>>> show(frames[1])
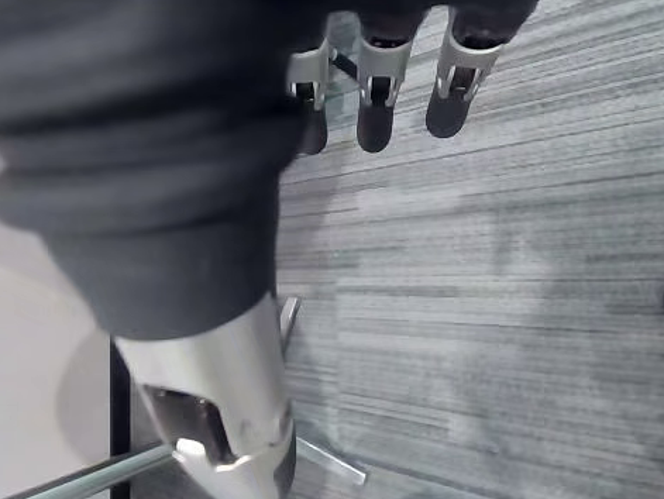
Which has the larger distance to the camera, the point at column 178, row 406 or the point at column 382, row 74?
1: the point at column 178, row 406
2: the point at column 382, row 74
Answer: 2: the point at column 382, row 74
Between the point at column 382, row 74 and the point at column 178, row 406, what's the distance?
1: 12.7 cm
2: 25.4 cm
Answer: 1: 12.7 cm
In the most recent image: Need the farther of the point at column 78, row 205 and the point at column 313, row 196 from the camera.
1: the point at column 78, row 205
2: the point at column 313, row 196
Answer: 2: the point at column 313, row 196
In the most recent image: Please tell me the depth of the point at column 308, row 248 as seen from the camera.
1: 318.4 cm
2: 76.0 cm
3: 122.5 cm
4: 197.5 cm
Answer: 2: 76.0 cm
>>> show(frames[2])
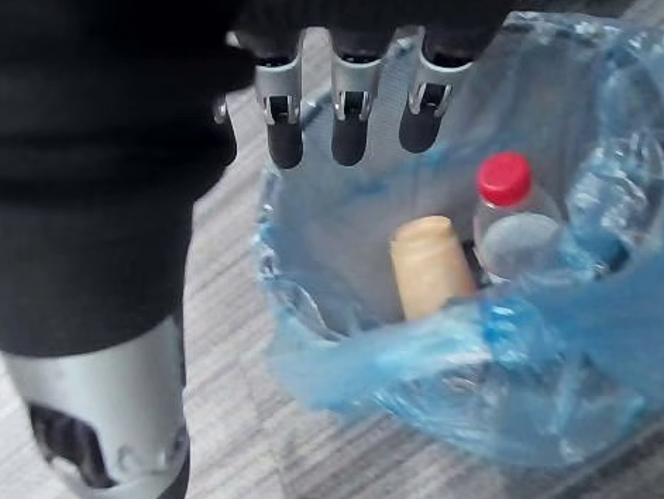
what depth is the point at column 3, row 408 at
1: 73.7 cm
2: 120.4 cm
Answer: 1: 73.7 cm
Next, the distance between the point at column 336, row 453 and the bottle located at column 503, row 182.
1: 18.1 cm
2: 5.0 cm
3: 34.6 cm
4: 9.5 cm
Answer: 3: 34.6 cm
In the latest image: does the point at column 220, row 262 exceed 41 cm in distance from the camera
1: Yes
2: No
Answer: 1: Yes
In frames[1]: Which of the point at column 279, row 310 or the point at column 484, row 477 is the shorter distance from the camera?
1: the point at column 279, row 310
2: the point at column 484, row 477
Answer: 2: the point at column 484, row 477
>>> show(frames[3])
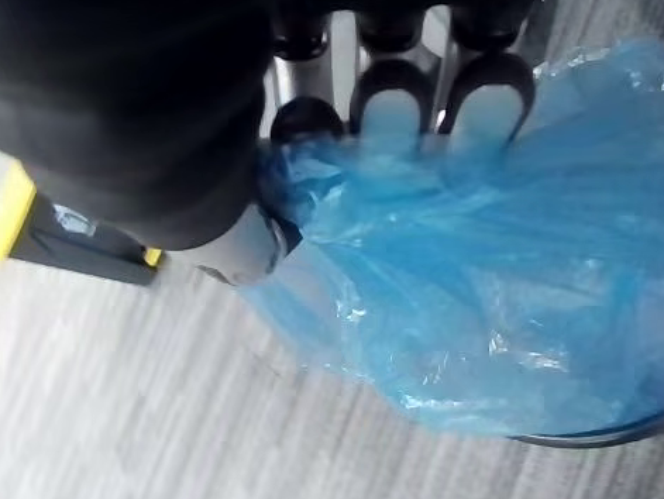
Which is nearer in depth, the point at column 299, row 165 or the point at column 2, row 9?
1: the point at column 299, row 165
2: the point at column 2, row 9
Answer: 2: the point at column 2, row 9
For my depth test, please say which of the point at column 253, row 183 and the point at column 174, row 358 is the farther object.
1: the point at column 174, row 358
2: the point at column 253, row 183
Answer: 1: the point at column 174, row 358
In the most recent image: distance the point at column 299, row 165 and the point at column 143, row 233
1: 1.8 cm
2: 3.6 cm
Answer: 2: 3.6 cm
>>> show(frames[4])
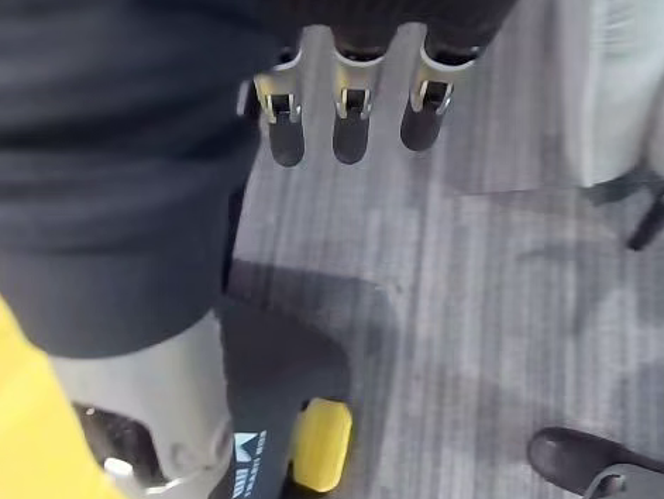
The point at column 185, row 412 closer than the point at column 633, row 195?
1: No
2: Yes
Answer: 2: Yes
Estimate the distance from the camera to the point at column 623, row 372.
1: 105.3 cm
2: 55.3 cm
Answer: 2: 55.3 cm
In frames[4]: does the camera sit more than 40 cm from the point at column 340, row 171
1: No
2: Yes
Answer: 2: Yes
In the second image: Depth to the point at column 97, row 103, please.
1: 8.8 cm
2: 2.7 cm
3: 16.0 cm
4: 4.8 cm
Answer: 4: 4.8 cm
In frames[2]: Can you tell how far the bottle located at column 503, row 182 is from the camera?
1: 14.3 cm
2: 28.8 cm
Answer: 2: 28.8 cm
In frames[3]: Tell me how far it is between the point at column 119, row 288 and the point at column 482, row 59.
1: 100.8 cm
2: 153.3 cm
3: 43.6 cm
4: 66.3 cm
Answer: 2: 153.3 cm
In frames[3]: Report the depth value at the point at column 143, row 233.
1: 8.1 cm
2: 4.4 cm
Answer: 1: 8.1 cm
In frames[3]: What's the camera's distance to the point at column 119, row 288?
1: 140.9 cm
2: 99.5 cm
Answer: 1: 140.9 cm
